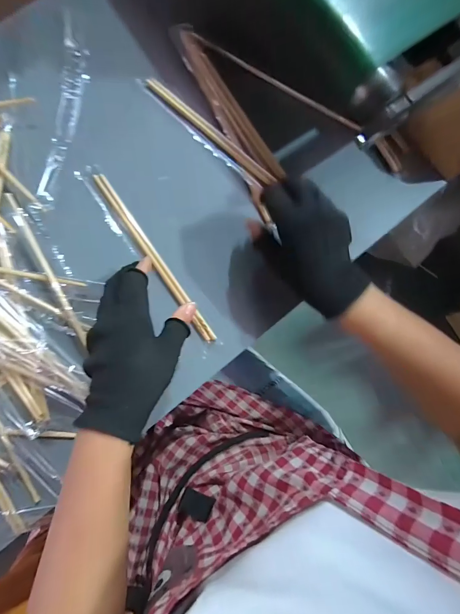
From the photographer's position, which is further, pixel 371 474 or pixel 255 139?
pixel 255 139

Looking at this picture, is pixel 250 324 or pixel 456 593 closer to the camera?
pixel 456 593

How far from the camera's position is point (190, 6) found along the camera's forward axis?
0.42 m

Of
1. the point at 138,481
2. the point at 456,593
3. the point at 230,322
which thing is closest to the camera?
the point at 456,593

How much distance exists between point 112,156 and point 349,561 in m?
0.45

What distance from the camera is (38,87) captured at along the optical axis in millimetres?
370

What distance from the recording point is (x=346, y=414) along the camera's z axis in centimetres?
92.7

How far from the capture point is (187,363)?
0.36 meters

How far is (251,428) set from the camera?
1.431 ft

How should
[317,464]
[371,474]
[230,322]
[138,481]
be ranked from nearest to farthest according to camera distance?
1. [371,474]
2. [317,464]
3. [230,322]
4. [138,481]

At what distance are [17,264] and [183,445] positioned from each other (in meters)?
0.31

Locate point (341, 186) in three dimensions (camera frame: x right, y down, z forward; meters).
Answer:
(0.170, -0.182, 0.472)

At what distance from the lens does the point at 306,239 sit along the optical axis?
0.30m

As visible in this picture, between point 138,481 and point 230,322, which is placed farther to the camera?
point 138,481

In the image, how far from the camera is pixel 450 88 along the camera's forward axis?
33.9 cm

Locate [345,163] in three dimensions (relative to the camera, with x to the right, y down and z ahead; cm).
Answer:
(17.5, -21.7, 47.2)

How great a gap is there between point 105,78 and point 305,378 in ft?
2.81

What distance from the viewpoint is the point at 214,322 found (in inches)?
14.68

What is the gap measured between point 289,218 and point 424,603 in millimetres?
279

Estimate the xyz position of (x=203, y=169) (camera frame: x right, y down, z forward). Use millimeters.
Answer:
(-33, -172, 390)

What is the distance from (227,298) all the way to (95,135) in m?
0.25

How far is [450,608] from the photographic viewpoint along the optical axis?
15.5 centimetres

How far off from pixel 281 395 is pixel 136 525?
10.28 inches
